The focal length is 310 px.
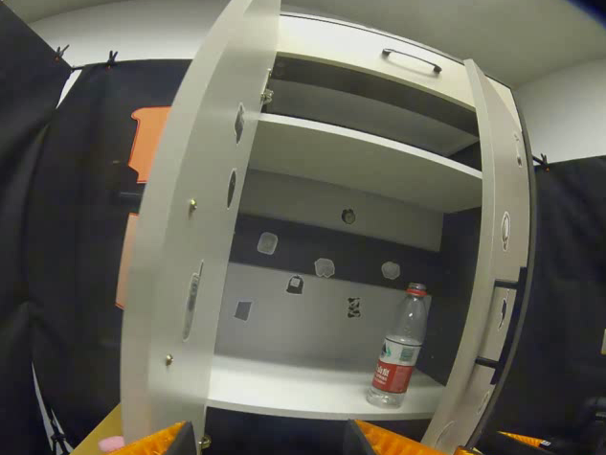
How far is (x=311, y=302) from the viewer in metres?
0.648

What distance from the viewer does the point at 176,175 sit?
0.434ft

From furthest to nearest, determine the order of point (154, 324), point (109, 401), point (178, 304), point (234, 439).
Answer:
1. point (109, 401)
2. point (234, 439)
3. point (178, 304)
4. point (154, 324)

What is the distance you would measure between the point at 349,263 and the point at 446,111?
0.439 meters

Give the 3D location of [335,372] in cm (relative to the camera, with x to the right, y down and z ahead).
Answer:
(7.3, 32.9, 55.5)

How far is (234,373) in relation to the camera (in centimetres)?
45.7

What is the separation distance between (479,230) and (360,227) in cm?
27.2

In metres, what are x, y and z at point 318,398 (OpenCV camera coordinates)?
(0.030, 0.300, 0.408)

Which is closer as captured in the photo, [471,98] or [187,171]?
[187,171]

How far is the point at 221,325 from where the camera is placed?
2.002 feet

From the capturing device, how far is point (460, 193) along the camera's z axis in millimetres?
568

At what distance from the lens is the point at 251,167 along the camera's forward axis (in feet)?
2.187

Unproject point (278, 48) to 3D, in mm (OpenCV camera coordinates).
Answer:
(-32, -371, 463)

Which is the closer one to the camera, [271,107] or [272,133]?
[272,133]

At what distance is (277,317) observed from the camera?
24.87 inches

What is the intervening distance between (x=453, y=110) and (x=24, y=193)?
105.5 cm

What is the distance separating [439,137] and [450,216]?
221 millimetres

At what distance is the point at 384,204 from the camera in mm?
715

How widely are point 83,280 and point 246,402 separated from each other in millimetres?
660

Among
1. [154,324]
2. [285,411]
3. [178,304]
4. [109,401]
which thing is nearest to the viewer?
[154,324]

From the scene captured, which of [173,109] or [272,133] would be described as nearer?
[173,109]

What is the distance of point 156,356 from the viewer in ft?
0.420

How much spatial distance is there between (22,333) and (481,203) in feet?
3.886
